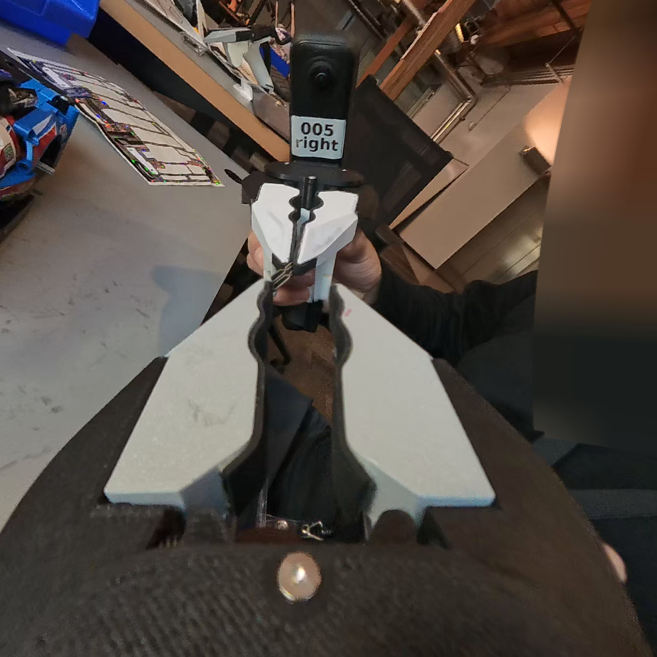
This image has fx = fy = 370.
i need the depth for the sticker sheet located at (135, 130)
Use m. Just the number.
0.420

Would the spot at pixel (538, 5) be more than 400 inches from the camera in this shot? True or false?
false

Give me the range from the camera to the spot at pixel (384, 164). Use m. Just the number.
1.380

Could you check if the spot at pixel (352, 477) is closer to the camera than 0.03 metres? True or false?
false

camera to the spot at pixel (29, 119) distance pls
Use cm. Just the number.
20.9

